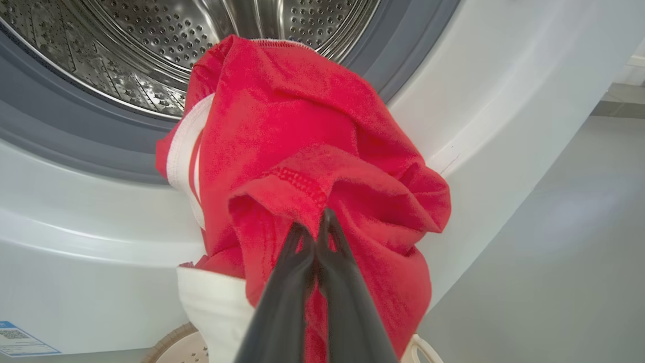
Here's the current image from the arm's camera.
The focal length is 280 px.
Prompt: How far from the camera would you say the point at <539, 40> is?
Response: 181 millimetres.

Prompt: If I'm looking through this camera, how far away is the point at <6, 248>?
Response: 194 millimetres.

Prompt: How much farther into the scene does the point at <17, 326> lie than the point at <79, 268>?
Response: 46 millimetres.

Prompt: How far off is the point at <455, 277> from whoever took this picture?
Response: 366 millimetres.

